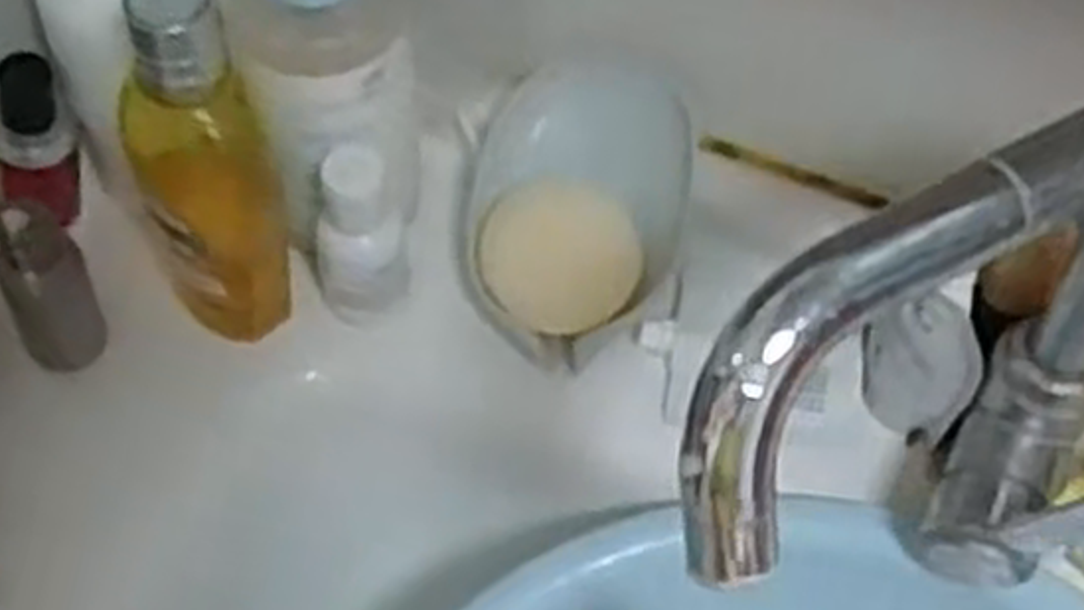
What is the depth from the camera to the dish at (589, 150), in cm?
59.8
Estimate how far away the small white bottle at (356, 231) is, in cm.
58.3
